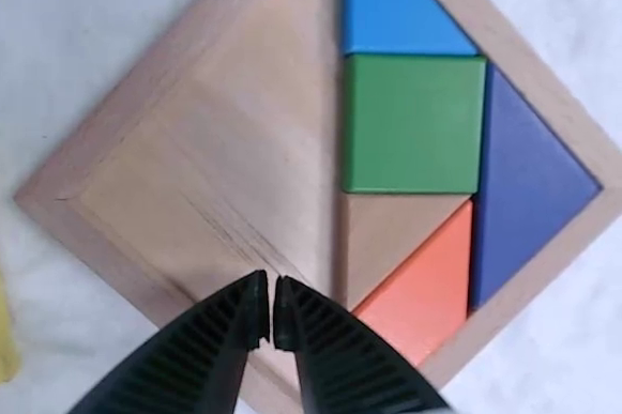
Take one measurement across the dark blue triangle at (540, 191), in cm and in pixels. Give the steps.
Real span ≈ 3.3 cm
Edges: (478, 186), (596, 196)
Span in the image = sqrt((596 - 478)^2 + (196 - 186)^2) = 118 px
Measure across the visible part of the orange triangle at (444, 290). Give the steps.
Real span ≈ 2.3 cm
Edges: (410, 256), (467, 314)
Span in the image = sqrt((467 - 410)^2 + (314 - 256)^2) = 81 px
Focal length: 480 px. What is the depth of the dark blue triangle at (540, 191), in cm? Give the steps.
Depth = focal length * real span / span in the image = 480 * 3.3 / 118 = 13.4 cm
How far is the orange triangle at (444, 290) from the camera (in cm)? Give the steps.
Depth = focal length * real span / span in the image = 480 * 2.3 / 81 = 13.6 cm
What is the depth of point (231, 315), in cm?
11.1
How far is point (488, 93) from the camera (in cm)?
12.6
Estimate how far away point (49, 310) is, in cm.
13.3
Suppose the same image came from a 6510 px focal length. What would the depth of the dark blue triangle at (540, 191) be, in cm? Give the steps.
Depth = focal length * real span / span in the image = 6510 * 3.3 / 118 = 182.1 cm
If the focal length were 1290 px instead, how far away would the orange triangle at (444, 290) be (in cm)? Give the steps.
Depth = focal length * real span / span in the image = 1290 * 2.3 / 81 = 36.6 cm
